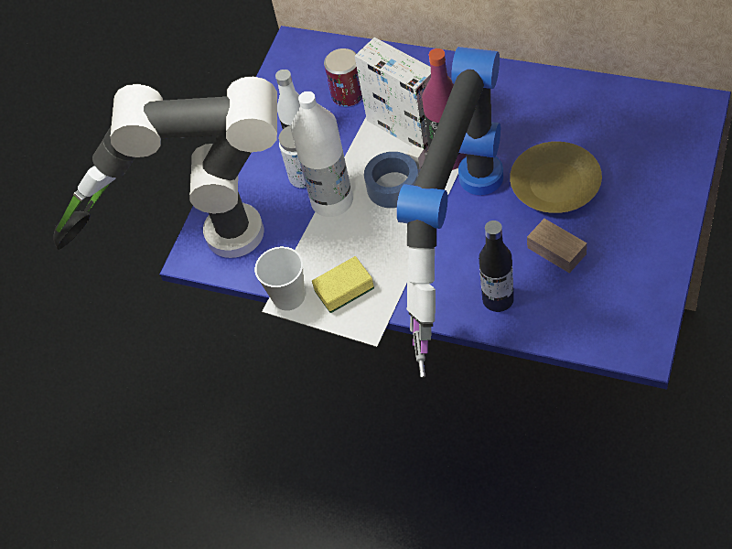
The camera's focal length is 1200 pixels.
Input: the depth at the sponge at pixel column 342, row 284? I need it in m. Digits only.
Output: 2.31
Input: What distance is there between the spot at pixel column 705, row 379 and the bowl at pixel column 70, row 229? I need it in m. Digits only.
Output: 1.65
Input: depth of the bottle at pixel column 496, row 270
I need it in m. Digits only.
Output: 2.16
